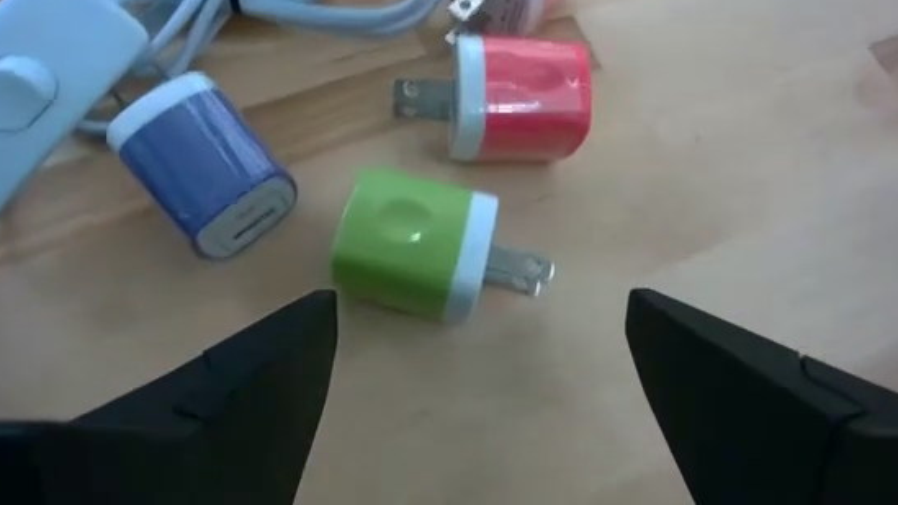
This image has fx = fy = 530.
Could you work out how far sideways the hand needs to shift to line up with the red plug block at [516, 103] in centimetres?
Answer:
0.9 cm to the right
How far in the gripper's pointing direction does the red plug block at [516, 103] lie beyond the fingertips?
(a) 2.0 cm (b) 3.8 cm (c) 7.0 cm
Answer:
b
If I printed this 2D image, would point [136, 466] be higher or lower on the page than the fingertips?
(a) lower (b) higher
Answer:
a
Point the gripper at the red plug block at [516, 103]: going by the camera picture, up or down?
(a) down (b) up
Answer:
b
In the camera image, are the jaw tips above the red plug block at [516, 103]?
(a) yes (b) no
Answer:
b
